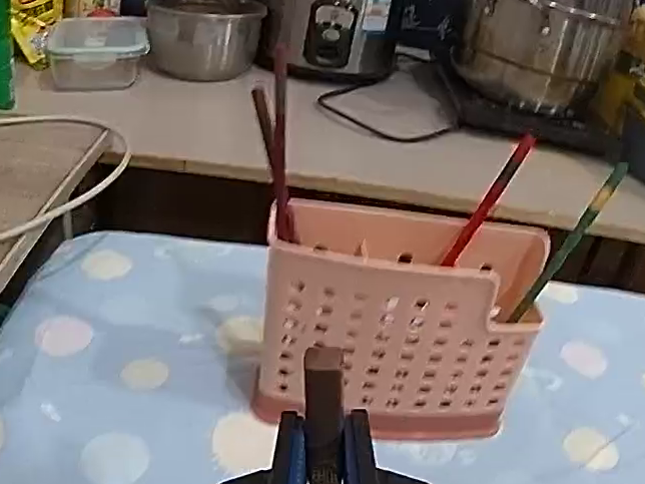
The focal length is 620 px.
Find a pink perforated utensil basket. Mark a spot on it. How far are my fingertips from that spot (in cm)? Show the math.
Where the fingertips would meet: pixel (322, 427), depth: about 13.1 cm
Pink perforated utensil basket: pixel (430, 361), depth: about 39.5 cm
Ahead = object depth - fingertip depth = 39.5 - 13.1 = 26.4 cm
Right of the fingertips: about 6.9 cm
Down from the fingertips: about 2.7 cm
Total distance = sqrt(ahead^2 + right^2 + down^2) = sqrt(26.4^2 + 6.9^2 + 2.7^2) = 27.4 cm
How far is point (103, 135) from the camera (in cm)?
62.9
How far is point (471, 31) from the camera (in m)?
0.87
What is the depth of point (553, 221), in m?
0.71
